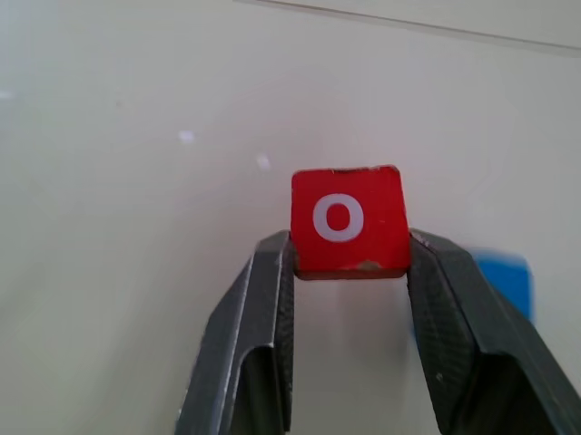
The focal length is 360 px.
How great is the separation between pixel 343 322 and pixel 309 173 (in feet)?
0.144

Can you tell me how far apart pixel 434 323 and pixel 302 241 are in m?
0.039

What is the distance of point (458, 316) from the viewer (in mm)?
62

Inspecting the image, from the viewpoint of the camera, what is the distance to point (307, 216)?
10.0 cm

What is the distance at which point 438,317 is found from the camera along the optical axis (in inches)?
2.77

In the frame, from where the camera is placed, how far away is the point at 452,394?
6.5 centimetres

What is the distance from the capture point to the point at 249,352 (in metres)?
0.060

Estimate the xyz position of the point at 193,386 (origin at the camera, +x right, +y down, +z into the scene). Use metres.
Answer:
(-0.015, 0.027, 0.057)

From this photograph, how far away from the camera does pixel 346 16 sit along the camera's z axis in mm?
196

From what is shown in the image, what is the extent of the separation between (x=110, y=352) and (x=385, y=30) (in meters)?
0.196

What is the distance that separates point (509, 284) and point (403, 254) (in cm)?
3.7

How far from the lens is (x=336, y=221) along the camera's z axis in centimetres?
9.8

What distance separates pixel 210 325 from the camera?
0.215 ft

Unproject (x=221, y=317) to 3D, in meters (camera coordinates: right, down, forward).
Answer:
(-0.012, 0.019, 0.067)

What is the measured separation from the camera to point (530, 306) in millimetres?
99

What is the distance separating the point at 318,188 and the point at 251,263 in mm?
35

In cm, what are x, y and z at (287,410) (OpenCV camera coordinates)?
(0.0, 3.8, 7.0)
